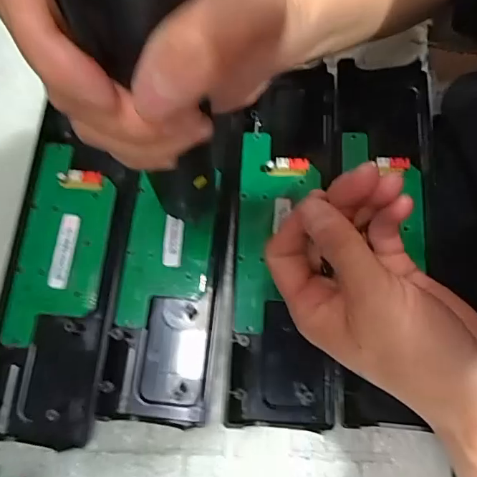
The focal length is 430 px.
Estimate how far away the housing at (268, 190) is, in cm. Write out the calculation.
Endpoints: (286, 73), (286, 428)
Physical size ≈ 23.8 cm
Size in pixels = 428 − 73 = 355 px
Depth = focal length × physical size ÷ size in pixels = 430 × 23.8 ÷ 355 = 28.8 cm
